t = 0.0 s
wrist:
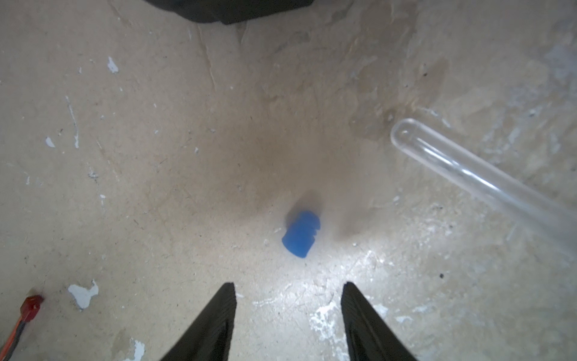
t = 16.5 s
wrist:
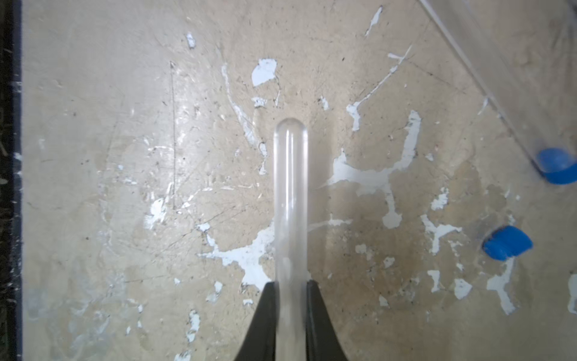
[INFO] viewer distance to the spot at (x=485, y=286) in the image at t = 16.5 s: 15 cm
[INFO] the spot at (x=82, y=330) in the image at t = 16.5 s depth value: 12 cm
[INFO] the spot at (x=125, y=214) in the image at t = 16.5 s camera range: 12 cm
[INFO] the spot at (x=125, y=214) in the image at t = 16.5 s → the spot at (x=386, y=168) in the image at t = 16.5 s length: 16 cm
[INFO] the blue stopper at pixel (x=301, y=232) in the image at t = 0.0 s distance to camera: 11 cm
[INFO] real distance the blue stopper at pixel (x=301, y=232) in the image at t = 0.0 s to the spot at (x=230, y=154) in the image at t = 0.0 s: 6 cm
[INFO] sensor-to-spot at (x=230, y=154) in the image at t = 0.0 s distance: 12 cm
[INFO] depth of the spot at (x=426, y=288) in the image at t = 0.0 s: 11 cm
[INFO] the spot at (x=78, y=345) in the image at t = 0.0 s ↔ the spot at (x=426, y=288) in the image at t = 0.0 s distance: 27 cm
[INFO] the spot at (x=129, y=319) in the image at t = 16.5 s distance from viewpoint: 12 cm
